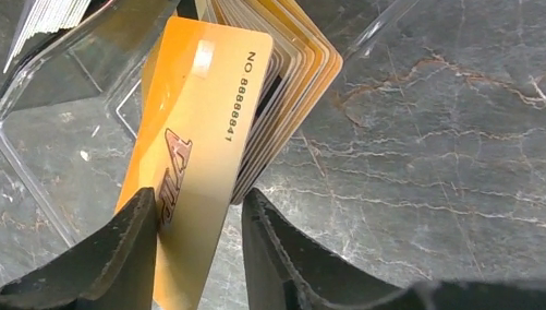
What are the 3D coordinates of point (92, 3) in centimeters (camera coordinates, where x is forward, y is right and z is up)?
(15.7, -6.3, 5.3)

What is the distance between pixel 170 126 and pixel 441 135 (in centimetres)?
9.8

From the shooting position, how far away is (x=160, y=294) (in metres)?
0.136

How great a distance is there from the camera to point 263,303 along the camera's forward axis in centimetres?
9.4

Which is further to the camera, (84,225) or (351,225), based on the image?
(84,225)

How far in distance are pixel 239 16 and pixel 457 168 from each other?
9.3 cm

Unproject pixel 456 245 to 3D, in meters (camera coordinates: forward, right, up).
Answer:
(0.181, 0.065, -0.032)

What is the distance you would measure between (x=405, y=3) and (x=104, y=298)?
5.77 inches

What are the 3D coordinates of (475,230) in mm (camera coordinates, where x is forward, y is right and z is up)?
(178, 70, -26)

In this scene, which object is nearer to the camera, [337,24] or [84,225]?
[337,24]

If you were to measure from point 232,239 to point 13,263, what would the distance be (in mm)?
165

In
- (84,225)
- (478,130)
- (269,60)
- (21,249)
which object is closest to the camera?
(269,60)

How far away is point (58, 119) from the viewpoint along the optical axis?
245 mm

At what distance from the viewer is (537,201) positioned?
6.64 inches

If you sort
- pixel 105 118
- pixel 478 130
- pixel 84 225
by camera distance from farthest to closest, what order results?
pixel 84 225, pixel 105 118, pixel 478 130

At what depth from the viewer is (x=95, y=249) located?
0.090 meters

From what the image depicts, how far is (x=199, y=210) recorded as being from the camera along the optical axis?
0.424 feet

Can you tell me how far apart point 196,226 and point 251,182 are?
21 mm

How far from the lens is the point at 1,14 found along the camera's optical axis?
0.698 feet

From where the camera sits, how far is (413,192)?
18.3cm

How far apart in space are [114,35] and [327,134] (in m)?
0.101

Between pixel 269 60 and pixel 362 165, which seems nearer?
pixel 269 60

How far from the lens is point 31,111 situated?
0.830 ft
